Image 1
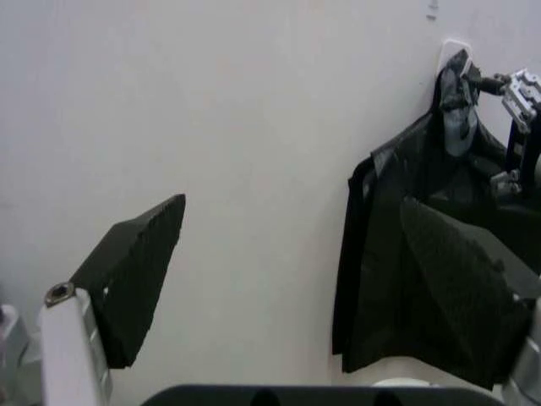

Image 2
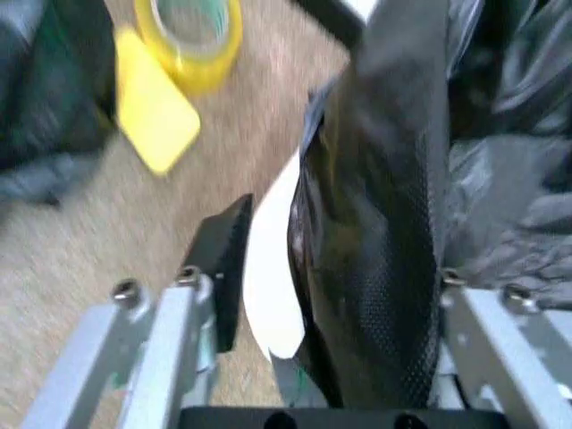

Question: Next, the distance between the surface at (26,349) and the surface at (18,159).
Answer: 13.6 centimeters

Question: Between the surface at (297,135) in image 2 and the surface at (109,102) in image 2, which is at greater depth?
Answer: The surface at (297,135) in image 2

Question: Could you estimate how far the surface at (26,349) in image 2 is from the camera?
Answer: 26.8 centimeters

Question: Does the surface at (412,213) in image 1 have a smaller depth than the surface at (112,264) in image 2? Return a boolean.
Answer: True

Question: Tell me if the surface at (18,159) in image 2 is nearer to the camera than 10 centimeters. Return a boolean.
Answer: False

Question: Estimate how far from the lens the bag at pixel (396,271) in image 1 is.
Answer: 48.1 centimeters

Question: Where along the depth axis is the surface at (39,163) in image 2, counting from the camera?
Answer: 24.1 centimeters

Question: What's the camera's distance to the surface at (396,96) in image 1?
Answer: 47.7 centimeters

